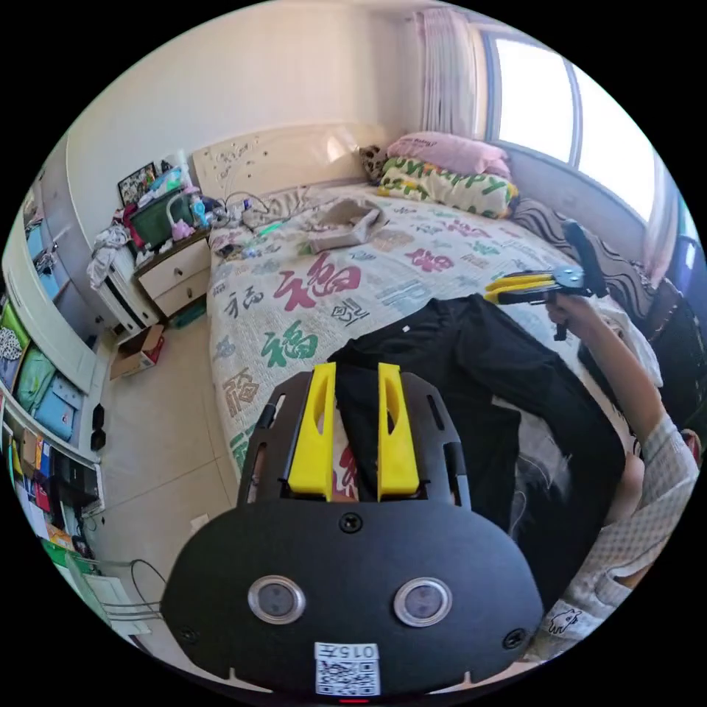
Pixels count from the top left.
From this vantage point, how far off is the point at column 452, row 375 in centimetres? A rough figure will do.
Answer:
33
What depth would a depth sensor at the camera report for the point at column 437, row 264 in centimetres? A rough figure will do.
Answer:
57
Is the gap between the camera and the point at column 420, row 313 smaller than 19 cm?
Answer:
Nope.
the point at column 356, row 417 further than 70 cm from cam
Answer:
Nope.
distance from camera to the point at column 309, row 445 in centimetres? A rough figure will do.
Answer:
7
